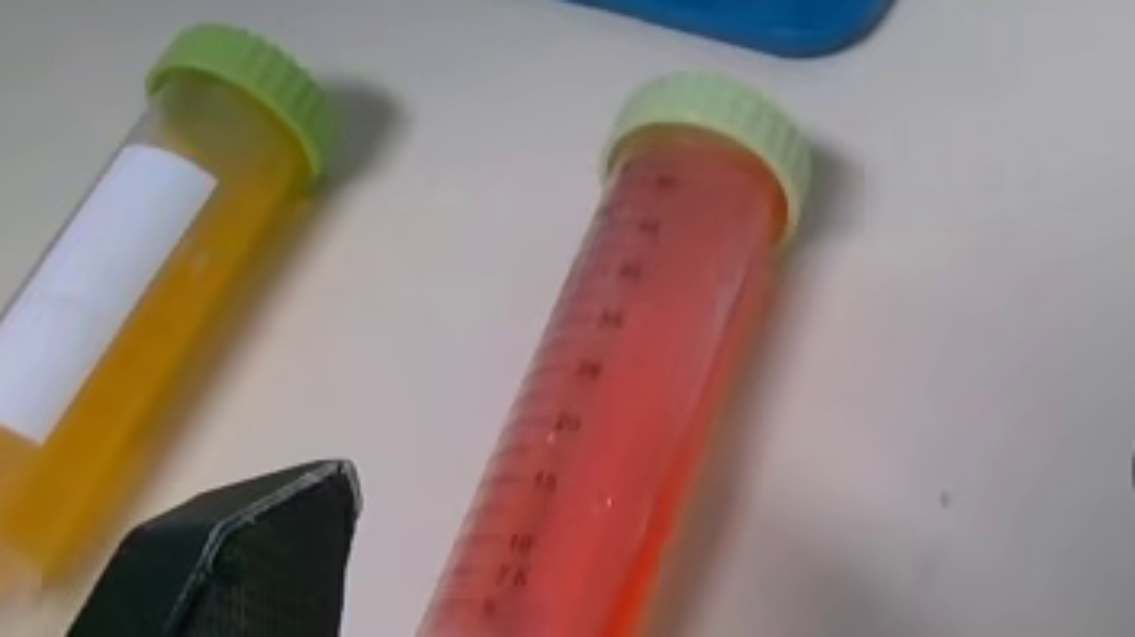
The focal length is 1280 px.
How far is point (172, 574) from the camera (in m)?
0.074
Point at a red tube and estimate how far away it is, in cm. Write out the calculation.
Position in the image: (593, 442)
Endpoints: (512, 414), (695, 485)
Span in the image = √((695 - 512)² + (485 - 414)²) = 196 px
Physical span ≈ 2.8 cm
Distance from the camera = focal length × physical span / span in the image = 1280 × 2.8 / 196 = 18.3 cm
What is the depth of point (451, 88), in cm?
25.8
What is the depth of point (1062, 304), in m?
0.204
